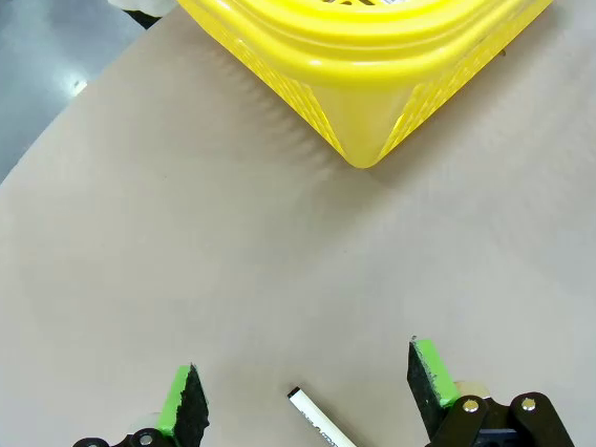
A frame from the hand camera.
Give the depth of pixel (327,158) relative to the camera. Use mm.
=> 257 millimetres
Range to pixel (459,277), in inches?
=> 9.2 inches
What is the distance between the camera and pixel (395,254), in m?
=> 0.241 metres
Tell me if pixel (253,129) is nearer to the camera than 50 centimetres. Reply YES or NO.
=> YES
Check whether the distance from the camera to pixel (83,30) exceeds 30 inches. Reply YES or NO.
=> YES
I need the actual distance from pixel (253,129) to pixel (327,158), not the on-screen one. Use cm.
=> 5.9 centimetres
